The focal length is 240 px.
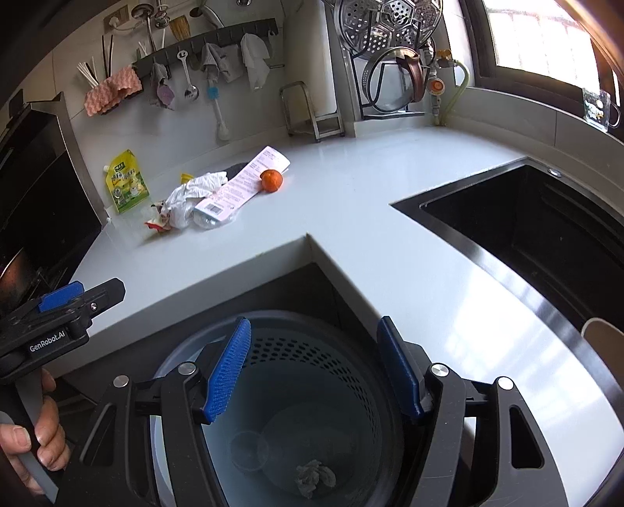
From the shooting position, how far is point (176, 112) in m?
0.52

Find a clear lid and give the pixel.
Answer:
(250, 452)

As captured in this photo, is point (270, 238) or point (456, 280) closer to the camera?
point (456, 280)

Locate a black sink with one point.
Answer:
[527,222]

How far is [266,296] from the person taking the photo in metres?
0.26

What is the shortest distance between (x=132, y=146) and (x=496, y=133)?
40.37 inches

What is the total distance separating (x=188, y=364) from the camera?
0.07m

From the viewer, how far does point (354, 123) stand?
19.55 inches

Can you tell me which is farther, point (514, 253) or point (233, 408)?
point (514, 253)

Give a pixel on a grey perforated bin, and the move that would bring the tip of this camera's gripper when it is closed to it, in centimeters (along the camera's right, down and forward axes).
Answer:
(312, 347), offset (-0.2, 5.3, 12.5)

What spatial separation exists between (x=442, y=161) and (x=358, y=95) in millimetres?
288

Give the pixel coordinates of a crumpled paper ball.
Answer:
(314, 478)

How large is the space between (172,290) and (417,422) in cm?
23.2

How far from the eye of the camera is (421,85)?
0.37 meters

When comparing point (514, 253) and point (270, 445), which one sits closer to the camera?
point (270, 445)

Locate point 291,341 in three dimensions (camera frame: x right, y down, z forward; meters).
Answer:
(-0.025, 0.087, 0.266)

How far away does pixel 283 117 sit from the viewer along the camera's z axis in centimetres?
65.9

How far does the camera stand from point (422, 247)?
0.611 feet

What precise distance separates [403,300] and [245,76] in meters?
0.75

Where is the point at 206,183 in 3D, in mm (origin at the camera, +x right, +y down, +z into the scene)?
(-152, -117, 303)

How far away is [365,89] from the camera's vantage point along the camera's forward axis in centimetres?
42.3
